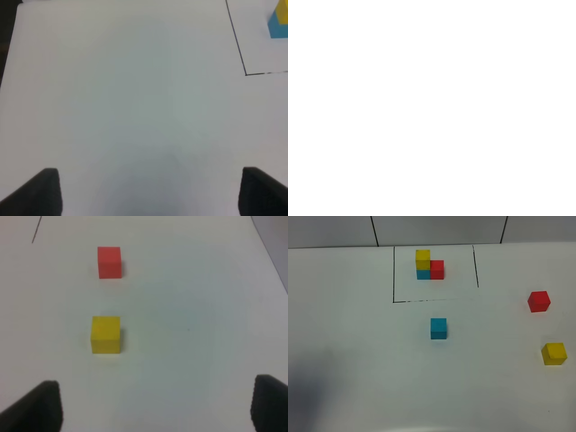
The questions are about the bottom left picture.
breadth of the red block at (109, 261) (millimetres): 41
